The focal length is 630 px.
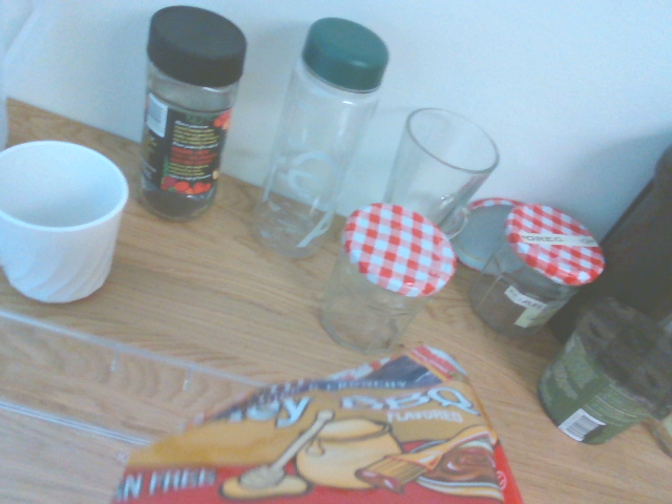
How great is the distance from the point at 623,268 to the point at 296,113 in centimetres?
28.1

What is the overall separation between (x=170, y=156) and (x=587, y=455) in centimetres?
38.9

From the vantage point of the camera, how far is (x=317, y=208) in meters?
0.499

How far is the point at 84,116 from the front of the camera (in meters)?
0.554

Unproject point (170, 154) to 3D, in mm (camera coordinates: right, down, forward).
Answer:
(-120, -72, 465)

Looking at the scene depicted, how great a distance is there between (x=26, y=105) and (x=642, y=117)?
50.2 cm

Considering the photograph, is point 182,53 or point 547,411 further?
point 547,411

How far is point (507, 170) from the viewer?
534 millimetres

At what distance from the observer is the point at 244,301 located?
48.8 cm

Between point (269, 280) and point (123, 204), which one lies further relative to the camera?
point (269, 280)

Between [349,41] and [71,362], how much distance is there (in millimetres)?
275

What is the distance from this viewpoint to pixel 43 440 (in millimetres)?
376

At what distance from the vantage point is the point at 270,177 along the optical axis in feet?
1.619

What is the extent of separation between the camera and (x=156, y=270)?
48.1 cm

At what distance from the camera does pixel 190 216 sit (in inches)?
20.40

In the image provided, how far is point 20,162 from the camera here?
401 millimetres

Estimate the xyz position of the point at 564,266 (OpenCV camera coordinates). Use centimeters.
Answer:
(17.6, 1.0, 49.2)

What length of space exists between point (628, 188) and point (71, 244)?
1.415 ft

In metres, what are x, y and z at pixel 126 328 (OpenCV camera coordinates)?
(-0.144, 0.051, 0.441)

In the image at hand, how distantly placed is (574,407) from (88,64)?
46.6cm
